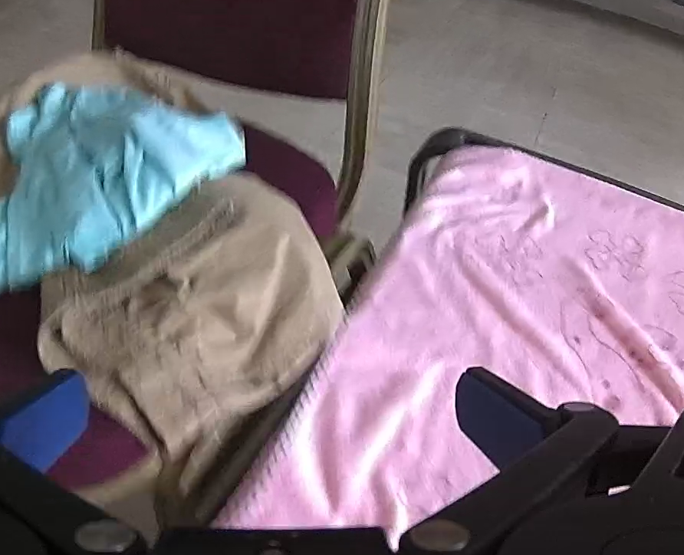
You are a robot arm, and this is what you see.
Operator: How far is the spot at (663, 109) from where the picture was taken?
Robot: 153.7 cm.
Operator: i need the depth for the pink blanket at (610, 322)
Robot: 45.6 cm.
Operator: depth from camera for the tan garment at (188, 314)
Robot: 36.5 cm.
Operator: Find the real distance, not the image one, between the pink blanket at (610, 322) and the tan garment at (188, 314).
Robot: 34.7 cm.
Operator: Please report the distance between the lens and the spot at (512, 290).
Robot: 48.0 cm.
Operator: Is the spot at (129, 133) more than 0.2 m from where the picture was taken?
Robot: Yes.
